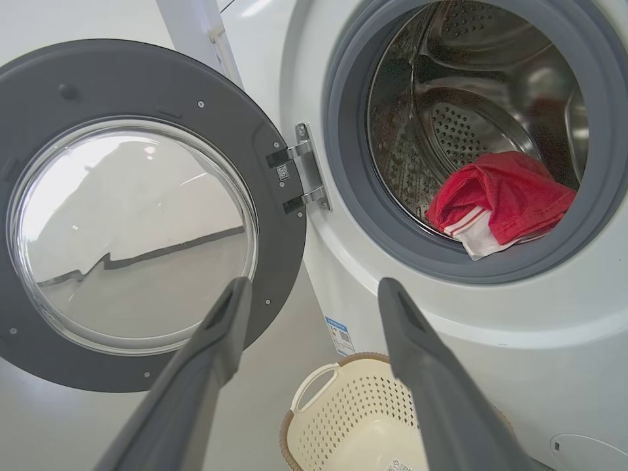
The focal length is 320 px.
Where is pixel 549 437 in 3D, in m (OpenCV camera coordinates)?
(0.286, 0.246, 0.383)

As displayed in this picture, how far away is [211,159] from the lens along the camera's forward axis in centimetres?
39.5

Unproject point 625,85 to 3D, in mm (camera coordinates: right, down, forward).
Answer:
(213, -103, 212)

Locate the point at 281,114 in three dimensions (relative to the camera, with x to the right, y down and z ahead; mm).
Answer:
(-46, -173, 453)

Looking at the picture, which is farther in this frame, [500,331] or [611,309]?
[500,331]

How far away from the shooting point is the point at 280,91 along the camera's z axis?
430 millimetres

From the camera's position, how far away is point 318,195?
0.49 metres

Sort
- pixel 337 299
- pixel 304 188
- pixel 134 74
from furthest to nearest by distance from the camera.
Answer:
pixel 337 299, pixel 304 188, pixel 134 74

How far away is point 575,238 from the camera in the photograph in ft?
0.92

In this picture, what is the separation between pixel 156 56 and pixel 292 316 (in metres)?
0.72

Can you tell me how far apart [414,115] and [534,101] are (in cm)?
19.6

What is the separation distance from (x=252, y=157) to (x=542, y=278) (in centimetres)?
36.1

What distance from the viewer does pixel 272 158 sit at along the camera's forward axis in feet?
1.46

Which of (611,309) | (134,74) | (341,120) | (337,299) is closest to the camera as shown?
(611,309)

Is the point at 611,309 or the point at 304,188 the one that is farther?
the point at 304,188

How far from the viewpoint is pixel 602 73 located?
0.22 meters

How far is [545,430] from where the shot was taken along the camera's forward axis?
0.38 meters

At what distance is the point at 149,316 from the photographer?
405 millimetres

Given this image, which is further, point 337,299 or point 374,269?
point 337,299

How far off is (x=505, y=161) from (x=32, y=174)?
56.7 cm

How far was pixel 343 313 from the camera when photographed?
23.58 inches

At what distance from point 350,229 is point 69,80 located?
391 millimetres

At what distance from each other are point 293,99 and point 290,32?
8.6cm
